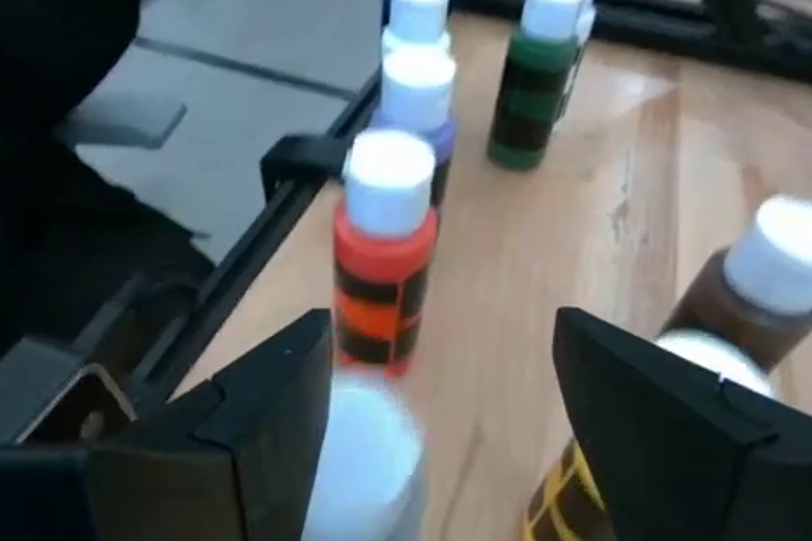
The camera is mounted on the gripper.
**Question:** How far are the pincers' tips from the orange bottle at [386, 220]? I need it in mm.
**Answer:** Right now, the orange bottle at [386, 220] is 62 millimetres from the gripper tips.

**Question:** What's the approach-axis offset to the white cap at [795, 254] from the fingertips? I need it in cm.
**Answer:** Along the tool axis, the white cap at [795, 254] sits beyond the tool tip by 4.0 centimetres.

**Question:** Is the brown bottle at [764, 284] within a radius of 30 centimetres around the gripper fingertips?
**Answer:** yes

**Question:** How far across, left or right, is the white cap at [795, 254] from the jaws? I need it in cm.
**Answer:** The left/right displacement of the white cap at [795, 254] relative to the tool tip is 9.6 centimetres to the right.

